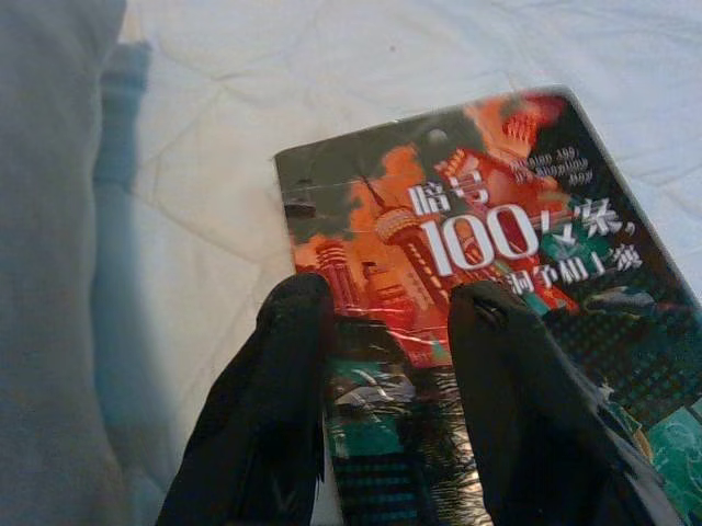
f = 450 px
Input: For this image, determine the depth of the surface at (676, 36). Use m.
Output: It's 0.257 metres away.
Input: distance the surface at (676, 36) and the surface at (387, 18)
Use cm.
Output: Approximately 16.9 centimetres.
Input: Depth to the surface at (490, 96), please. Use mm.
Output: The camera is 239 millimetres from the surface at (490, 96).
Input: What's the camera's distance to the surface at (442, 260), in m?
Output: 0.165 metres from the camera.
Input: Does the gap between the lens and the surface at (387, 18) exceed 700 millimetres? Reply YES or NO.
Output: NO
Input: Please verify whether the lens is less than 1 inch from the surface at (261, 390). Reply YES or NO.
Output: NO
